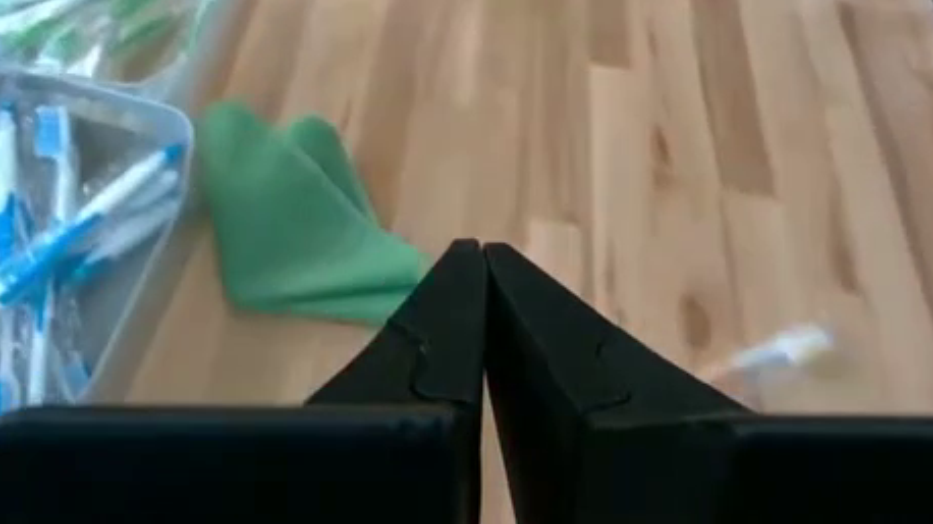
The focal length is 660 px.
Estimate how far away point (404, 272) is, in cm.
39.9
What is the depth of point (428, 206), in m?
0.445
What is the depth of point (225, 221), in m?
0.409
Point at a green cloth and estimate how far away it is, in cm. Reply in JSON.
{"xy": [316, 264], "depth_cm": 40.3}
